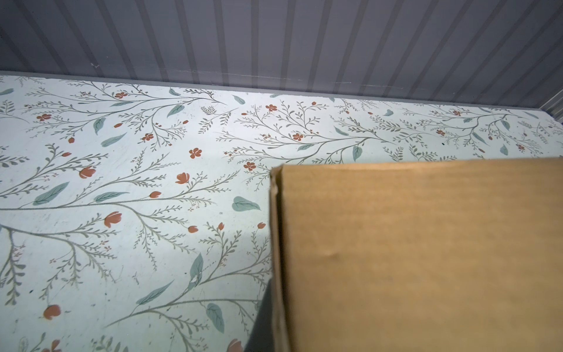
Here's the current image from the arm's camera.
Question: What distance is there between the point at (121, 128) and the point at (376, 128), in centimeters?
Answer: My estimate is 38.5 cm.

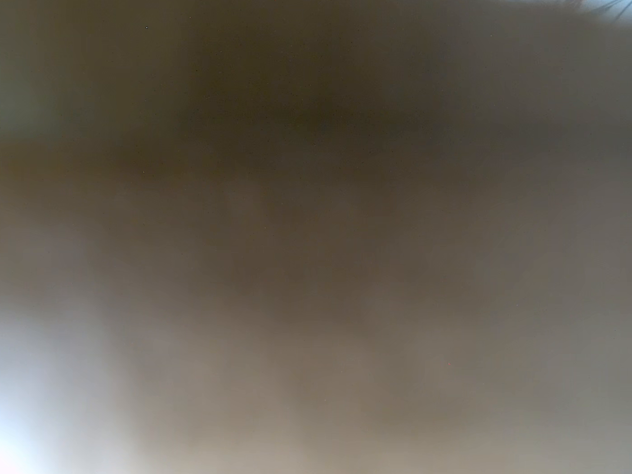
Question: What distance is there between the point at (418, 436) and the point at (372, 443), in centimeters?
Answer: My estimate is 0.7 cm.

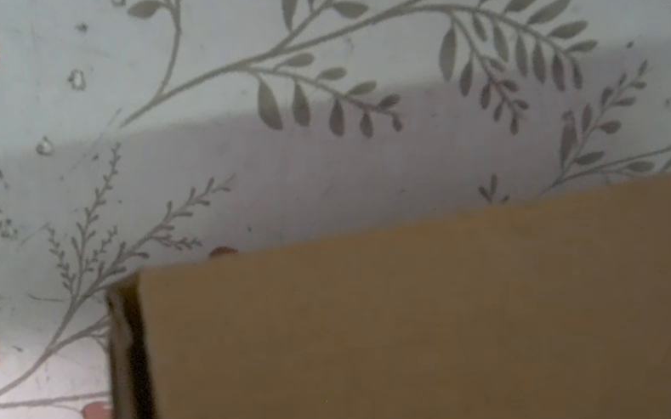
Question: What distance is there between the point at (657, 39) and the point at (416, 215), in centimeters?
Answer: My estimate is 6.8 cm.

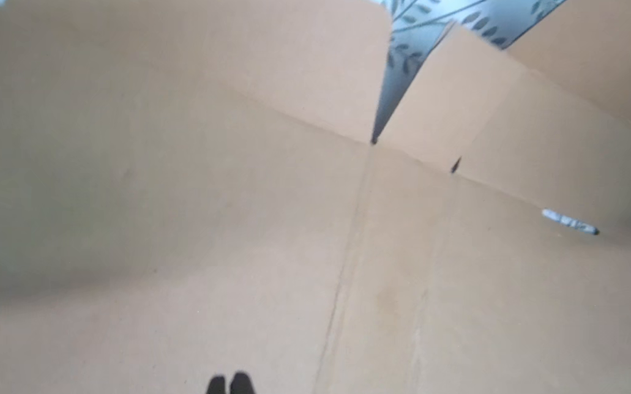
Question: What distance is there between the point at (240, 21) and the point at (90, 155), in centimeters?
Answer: My estimate is 7.7 cm.

